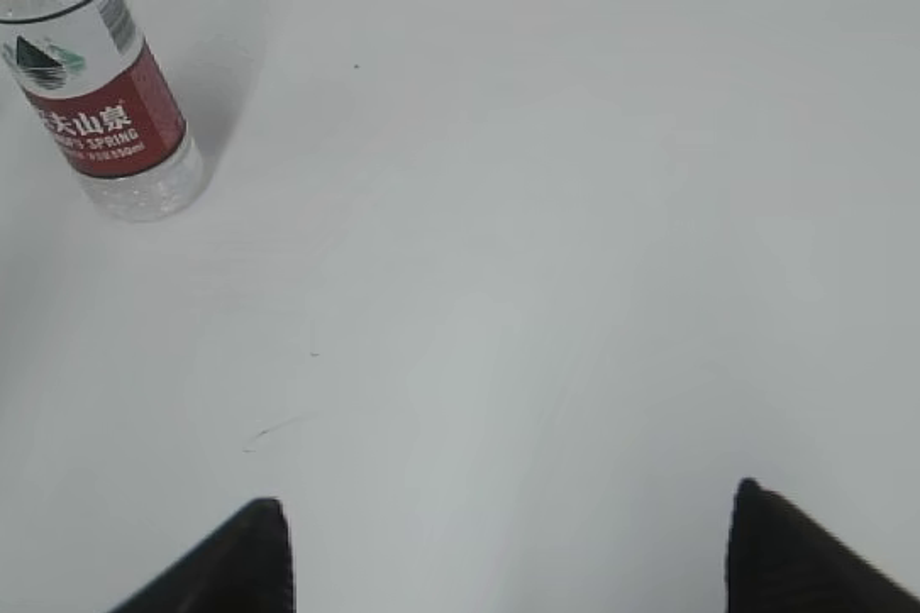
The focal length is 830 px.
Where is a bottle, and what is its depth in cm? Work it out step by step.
Location: (82, 63)
Edge pixels: (44, 124), (152, 58)
Span in pixels = sqrt((152 - 44)**2 + (124 - 58)**2) = 127 px
Physical span ~ 6.1 cm
Distance = focal length * physical span / span in pixels = 830 * 6.1 / 127 = 39.9 cm
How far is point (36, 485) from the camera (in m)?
0.374
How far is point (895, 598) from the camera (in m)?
0.089
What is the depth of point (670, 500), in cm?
35.3
